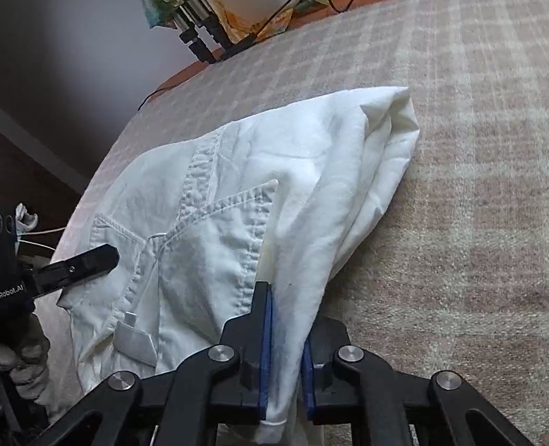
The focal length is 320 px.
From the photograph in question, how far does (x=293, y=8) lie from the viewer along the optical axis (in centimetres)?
37.9

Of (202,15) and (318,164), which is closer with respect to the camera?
(318,164)

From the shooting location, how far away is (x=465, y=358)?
10.3cm

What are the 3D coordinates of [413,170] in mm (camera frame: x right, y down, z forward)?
(76, -28, 161)

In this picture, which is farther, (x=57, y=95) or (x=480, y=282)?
(x=57, y=95)

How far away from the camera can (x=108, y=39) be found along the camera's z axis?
0.580m

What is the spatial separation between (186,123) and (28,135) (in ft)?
5.215

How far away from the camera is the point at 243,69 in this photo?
0.363 metres

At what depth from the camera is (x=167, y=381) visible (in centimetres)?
6.8

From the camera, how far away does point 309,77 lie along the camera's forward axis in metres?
0.266

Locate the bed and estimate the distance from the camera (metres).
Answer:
(535, 158), 0.119 metres

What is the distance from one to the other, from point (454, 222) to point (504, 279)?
0.037 metres

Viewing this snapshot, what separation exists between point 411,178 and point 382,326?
0.262ft

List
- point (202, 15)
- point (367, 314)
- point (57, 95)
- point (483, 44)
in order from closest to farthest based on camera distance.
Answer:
point (367, 314) < point (483, 44) < point (202, 15) < point (57, 95)

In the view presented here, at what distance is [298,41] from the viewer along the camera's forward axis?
1.054 feet

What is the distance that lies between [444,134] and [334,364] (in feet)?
0.479

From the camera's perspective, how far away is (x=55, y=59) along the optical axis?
2.261ft

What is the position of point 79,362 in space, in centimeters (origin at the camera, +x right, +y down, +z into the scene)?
(-12.6, 9.3, 16.6)
